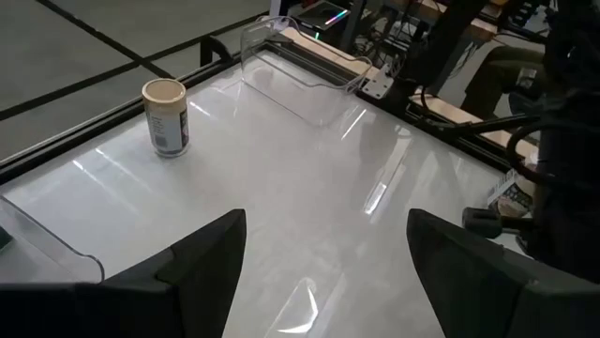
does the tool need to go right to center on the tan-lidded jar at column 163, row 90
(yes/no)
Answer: No.
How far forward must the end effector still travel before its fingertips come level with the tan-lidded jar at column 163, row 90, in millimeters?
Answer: 368 millimeters.
